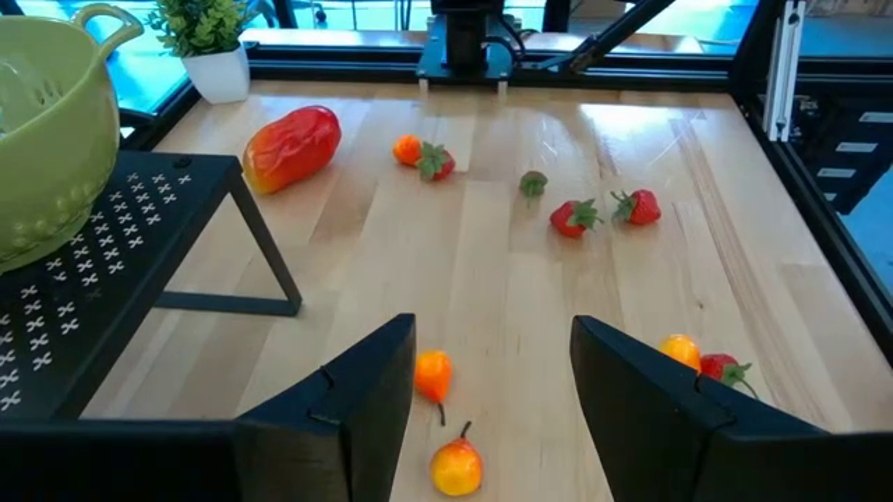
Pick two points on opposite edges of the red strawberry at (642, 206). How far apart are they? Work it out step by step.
Real size ≈ 3.5 cm
Edges: (617, 209), (657, 205)
Apparent size = sqrt((657 - 617)^2 + (209 - 205)^2) = 40 px
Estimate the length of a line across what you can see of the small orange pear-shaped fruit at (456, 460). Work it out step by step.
Real size ≈ 3.0 cm
Edges: (430, 469), (478, 454)
Apparent size = sqrt((478 - 430)^2 + (469 - 454)^2) = 50 px
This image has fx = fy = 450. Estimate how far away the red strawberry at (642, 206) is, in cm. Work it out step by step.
Depth = focal length * real size / apparent size = 450 * 3.5 / 40 = 39.4 cm
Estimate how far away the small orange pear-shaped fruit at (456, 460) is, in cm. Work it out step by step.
Depth = focal length * real size / apparent size = 450 * 3.0 / 50 = 27.0 cm
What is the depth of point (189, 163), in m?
0.26
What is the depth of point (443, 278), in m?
0.40
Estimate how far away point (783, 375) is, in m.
0.33
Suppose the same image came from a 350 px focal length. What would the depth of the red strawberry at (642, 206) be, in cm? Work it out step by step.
Depth = focal length * real size / apparent size = 350 * 3.5 / 40 = 30.6 cm
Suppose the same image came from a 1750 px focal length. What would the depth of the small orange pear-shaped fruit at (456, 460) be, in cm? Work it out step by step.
Depth = focal length * real size / apparent size = 1750 * 3.0 / 50 = 105.0 cm
